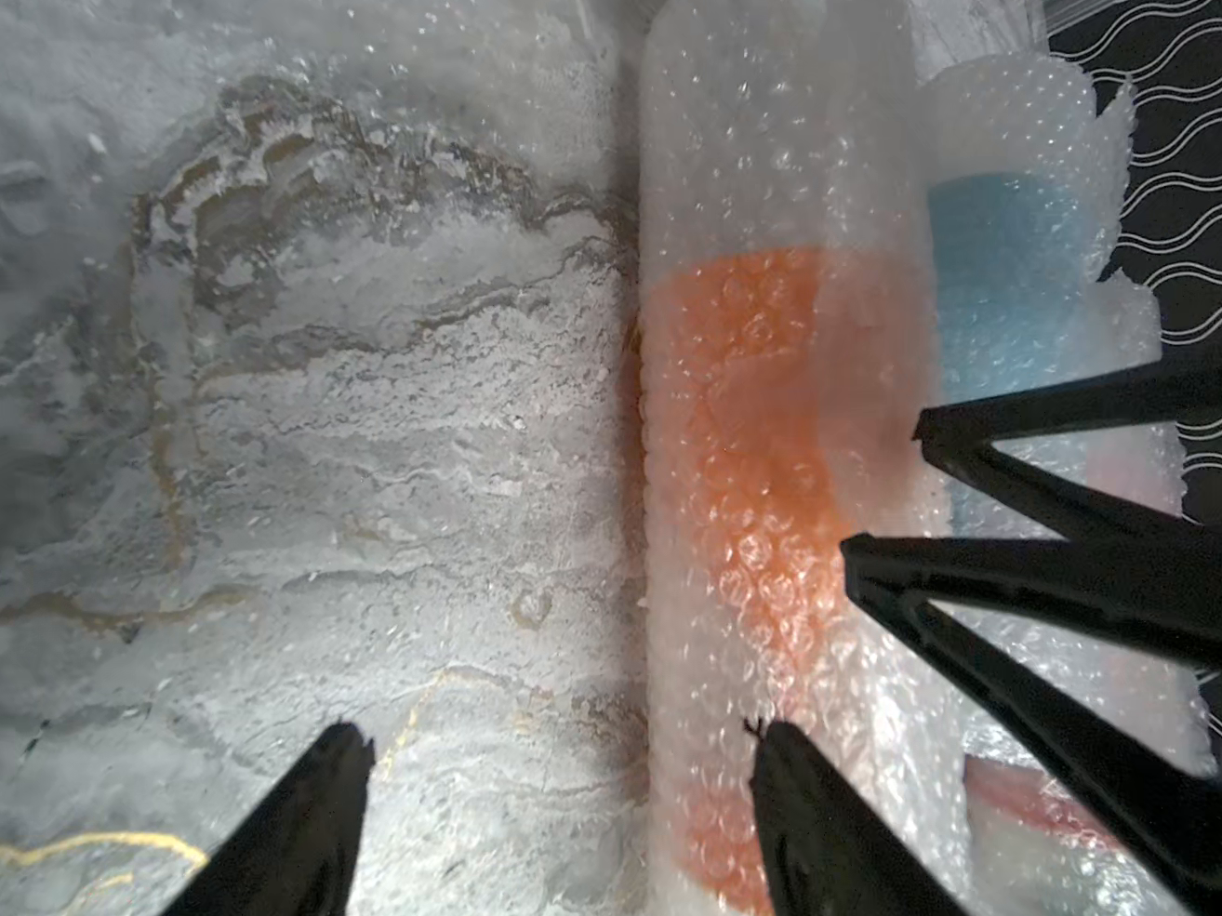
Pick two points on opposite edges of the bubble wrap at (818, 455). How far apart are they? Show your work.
Actual size ≈ 8.0 cm
Edges: (647, 457), (917, 454)
Apparent size = √((917 - 647)² + (457 - 454)²) = 270 px
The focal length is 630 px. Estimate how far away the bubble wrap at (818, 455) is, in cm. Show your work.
Distance from the camera = focal length × actual size / apparent size = 630 × 8.0 / 270 = 18.7 cm
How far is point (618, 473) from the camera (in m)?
0.221
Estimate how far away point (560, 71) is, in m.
0.225
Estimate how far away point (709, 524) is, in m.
0.185
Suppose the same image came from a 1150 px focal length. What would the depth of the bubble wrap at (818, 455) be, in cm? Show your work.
Distance from the camera = focal length × actual size / apparent size = 1150 × 8.0 / 270 = 34.1 cm
